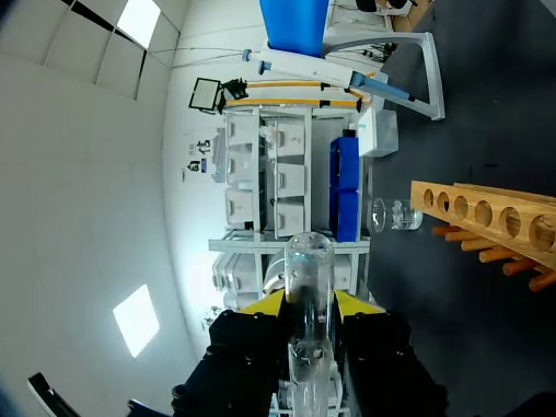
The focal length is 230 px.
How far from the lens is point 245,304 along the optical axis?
207.0cm

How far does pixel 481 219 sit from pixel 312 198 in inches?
88.81

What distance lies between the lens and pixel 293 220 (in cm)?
183.6

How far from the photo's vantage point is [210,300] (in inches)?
106.13

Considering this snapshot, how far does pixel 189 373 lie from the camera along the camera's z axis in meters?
2.65

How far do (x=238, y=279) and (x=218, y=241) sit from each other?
39.3 cm

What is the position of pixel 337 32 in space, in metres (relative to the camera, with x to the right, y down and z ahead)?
(0.596, -2.019, 2.007)

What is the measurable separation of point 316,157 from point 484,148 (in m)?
2.16

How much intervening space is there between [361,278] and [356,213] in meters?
0.81

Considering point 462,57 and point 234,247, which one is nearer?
point 462,57

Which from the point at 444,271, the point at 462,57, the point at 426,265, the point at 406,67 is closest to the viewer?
the point at 462,57

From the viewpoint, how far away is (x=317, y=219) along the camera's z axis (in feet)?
7.86

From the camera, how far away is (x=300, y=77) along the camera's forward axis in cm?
25.9

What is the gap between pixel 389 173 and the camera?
537 millimetres

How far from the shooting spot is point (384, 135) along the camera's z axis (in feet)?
1.53

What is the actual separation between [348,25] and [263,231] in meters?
2.48

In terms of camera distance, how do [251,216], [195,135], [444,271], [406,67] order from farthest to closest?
[195,135]
[251,216]
[406,67]
[444,271]

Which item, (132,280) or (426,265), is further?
(132,280)

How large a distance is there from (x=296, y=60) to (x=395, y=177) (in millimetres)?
375

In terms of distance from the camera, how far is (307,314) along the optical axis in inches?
4.40

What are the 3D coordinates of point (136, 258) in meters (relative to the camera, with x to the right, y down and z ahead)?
(-1.486, 0.507, 2.028)

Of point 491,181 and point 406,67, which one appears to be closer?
point 491,181

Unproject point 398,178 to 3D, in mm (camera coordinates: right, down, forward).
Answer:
(273, -68, 471)
